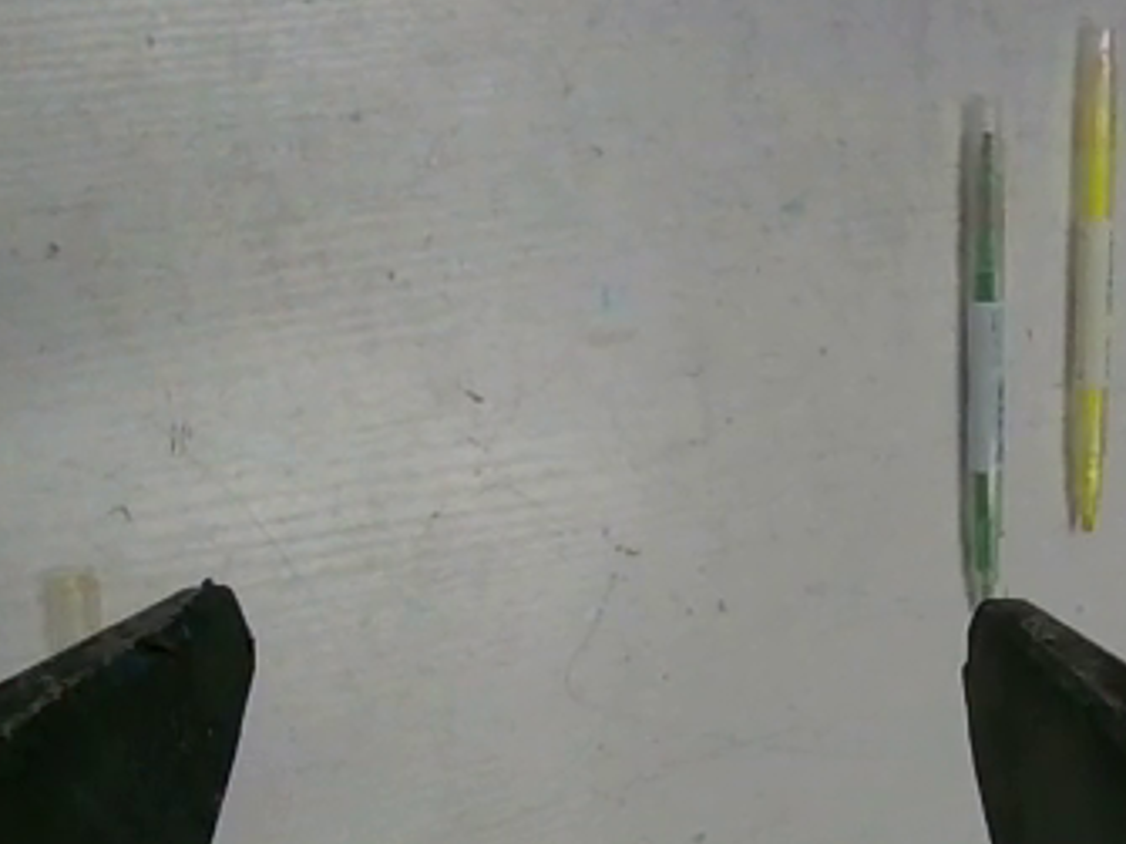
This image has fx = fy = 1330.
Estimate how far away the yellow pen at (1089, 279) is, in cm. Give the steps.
True span ≈ 14.7 cm
Edge pixels: (1083, 529), (1096, 25)
Apparent span = √((1096 − 1083)² + (529 − 25)²) = 504 px
Depth = focal length × true span / apparent span = 1330 × 14.7 / 504 = 38.8 cm
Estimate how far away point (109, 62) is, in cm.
25.9
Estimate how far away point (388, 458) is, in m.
0.301
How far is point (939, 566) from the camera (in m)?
0.381
